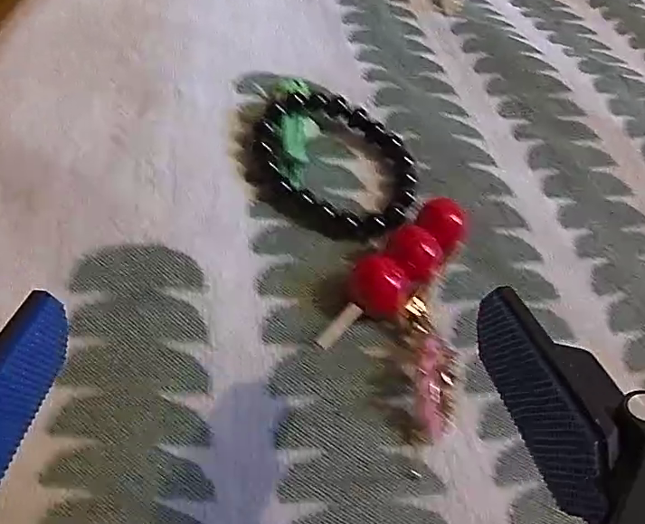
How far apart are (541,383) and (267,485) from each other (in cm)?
8.1

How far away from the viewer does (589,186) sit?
222 mm

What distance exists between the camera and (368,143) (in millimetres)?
224

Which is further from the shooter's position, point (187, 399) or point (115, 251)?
point (115, 251)

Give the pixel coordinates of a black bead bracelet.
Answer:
(336, 159)

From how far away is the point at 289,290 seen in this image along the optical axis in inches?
6.97

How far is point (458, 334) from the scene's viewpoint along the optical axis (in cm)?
17.9

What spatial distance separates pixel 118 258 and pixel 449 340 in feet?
0.36

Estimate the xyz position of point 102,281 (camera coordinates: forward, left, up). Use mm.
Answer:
(169, 69, -8)

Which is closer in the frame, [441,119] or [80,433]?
[80,433]

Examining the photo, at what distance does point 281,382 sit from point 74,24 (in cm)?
22.3

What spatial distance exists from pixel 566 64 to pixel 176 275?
229 mm

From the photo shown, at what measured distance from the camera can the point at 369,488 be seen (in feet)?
0.47

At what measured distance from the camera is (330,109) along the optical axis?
223mm

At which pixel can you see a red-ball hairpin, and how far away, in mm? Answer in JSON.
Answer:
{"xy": [403, 259], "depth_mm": 176}

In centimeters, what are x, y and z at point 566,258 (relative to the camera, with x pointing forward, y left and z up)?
(20.1, -9.4, -0.2)

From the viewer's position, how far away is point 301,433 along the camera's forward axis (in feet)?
0.50

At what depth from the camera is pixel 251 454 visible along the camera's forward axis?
0.14m

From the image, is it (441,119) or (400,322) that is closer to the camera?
(400,322)
